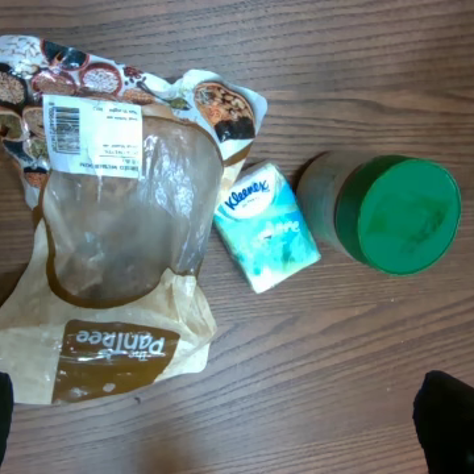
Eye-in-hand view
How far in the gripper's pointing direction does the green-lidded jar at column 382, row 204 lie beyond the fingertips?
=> It's 5.7 in.
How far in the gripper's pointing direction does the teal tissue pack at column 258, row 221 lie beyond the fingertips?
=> It's 7.1 in.
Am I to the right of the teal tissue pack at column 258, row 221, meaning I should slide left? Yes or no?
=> no
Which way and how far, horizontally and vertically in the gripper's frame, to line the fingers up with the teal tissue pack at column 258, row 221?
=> It's 1.2 in to the right and 1.6 in down.
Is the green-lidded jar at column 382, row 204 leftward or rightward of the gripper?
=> Right, no doubt.
